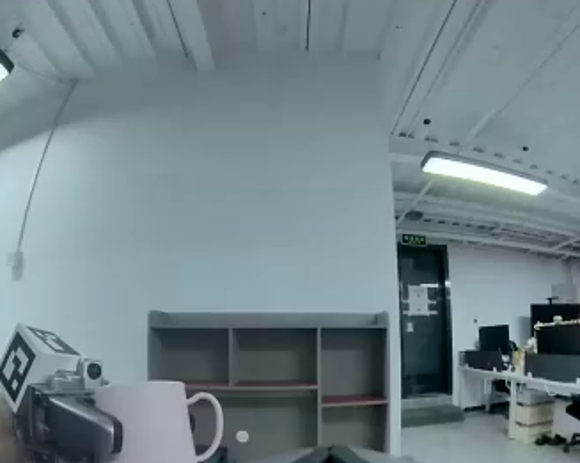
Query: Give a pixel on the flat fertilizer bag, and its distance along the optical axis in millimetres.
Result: This photo doesn't show any flat fertilizer bag.
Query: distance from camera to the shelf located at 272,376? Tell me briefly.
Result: Maybe 928 mm.
